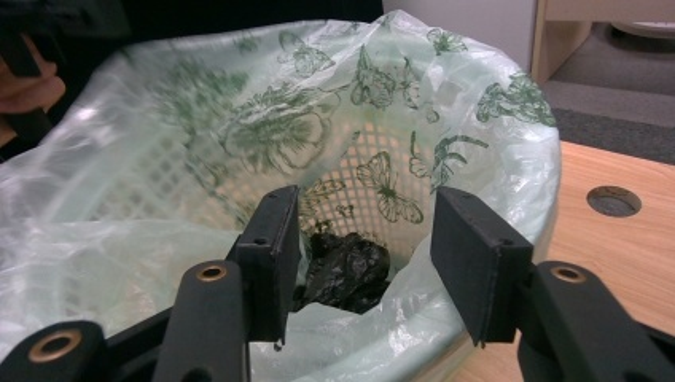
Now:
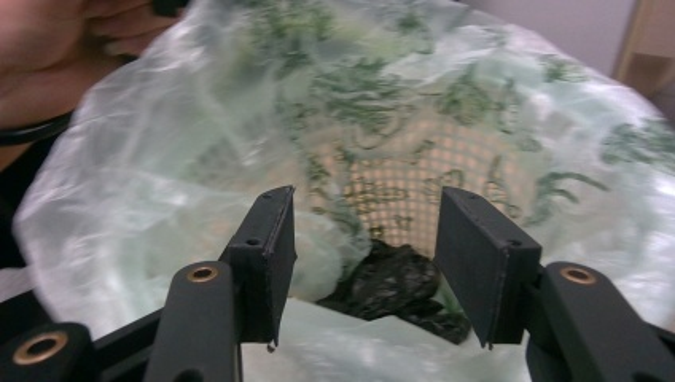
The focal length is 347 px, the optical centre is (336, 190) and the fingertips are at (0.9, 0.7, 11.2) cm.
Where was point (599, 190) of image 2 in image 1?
[480, 147]
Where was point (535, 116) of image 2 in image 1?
[432, 89]
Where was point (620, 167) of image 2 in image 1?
[491, 123]
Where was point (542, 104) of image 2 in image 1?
[435, 76]
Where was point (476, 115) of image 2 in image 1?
[387, 97]
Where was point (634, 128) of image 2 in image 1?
[501, 85]
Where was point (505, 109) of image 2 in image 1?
[409, 86]
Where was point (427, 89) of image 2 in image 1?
[333, 85]
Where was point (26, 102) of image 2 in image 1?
out of view
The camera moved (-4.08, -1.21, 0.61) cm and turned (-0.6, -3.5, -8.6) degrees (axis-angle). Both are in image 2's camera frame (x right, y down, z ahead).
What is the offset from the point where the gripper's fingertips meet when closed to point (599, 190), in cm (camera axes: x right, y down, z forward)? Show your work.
Match in image 1: (480, 147)
Lens distortion: small
With the camera's turn undone = (480, 147) rotated by (0.6, 3.5, 8.6) degrees = (511, 166)
Disparity in x = 511 − 599 = -88 px
Pixels from centre = 511 − 336 = 175 px
Depth = (focal length × move right − pixels from centre × move ahead) / disparity = (347 × (-4.08) − 175 × 0.61) / (-88) = (-1415.76 − 106.75) / (-88) = -1522.51 / (-88) = 17.3 cm
Right of the camera = (x − centre x) × depth / focal length = (599 − 336) × 17.3 / 347 = 13.1 cm
Down from the camera = (y − centre y) × depth / focal length = (190 − 190) × 17.3 / 347 = 0.0 cm
Offset = (right, down, depth) − fingertips = (13.1, 0.0, 17.3) − (0.9, 0.7, 11.2) = (12.2, -0.7, 6.1) cm
Would closing now pinch that exact spot? no
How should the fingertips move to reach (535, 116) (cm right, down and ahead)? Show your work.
Match in image 1: (432, 89)
Lens distortion: small
With the camera's turn undone = (432, 89) rotated by (0.6, 3.5, 8.6) degrees = (470, 100)
Disparity in x = 470 − 535 = -65 px
Pixels from centre = 470 − 336 = 134 px
Depth = (focal length × move right − pixels from centre × move ahead) / disparity = (347 × (-4.08) − 134 × 0.61) / (-65) = (-1415.76 − 81.74) / (-65) = -1497.5 / (-65) = 23.0 cm
Right of the camera = (x − centre x) × depth / focal length = (535 − 336) × 23.0 / 347 = 13.2 cm
Down from the camera = (y − centre y) × depth / focal length = (116 − 190) × 23.0 / 347 = -4.9 cm
Offset = (right, down, depth) − fingertips = (13.2, -4.9, 23.0) − (0.9, 0.7, 11.2) = (12.3, -5.6, 11.8) cm
Would closing now pinch that exact spot? no
